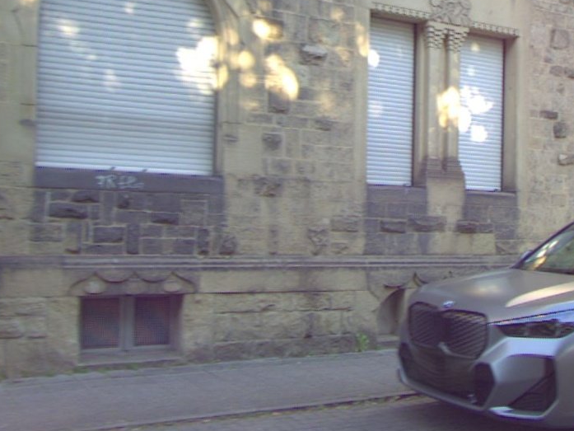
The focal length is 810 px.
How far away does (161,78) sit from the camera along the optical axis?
8.14 m

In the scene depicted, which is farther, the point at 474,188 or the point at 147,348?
the point at 474,188

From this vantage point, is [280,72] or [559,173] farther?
[559,173]

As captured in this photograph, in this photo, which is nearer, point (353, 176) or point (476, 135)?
point (353, 176)

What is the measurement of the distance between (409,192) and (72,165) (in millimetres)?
3798

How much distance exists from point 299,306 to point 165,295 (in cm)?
139

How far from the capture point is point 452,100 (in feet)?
32.4

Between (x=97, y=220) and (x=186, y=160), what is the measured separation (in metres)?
1.11

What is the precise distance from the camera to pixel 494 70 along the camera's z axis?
10.2 meters

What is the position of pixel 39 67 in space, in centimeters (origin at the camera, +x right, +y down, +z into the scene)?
(-227, -130, 759)

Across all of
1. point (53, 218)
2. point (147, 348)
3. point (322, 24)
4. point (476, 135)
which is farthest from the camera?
point (476, 135)

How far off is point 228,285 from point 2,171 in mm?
2362

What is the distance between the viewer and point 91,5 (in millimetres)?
7816

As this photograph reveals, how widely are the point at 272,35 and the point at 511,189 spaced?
3.66 meters

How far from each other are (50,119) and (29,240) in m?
1.10

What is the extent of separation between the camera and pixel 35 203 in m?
7.38

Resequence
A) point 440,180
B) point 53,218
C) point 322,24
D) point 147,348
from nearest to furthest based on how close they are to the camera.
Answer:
point 53,218 < point 147,348 < point 322,24 < point 440,180

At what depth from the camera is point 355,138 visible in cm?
896

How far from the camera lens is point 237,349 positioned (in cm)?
820

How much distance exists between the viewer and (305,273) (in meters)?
8.57

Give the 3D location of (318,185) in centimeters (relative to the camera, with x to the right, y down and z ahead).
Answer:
(35, -31, 875)

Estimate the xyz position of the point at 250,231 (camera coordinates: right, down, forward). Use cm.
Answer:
(-37, 16, 836)

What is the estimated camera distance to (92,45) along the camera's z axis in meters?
7.80
